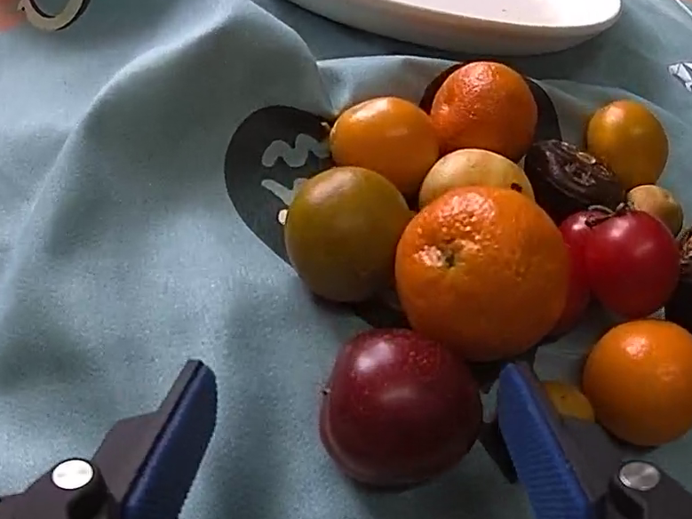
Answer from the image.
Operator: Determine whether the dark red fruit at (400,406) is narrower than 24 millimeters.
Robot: no
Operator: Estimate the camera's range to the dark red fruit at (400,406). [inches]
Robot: ~4.5 inches
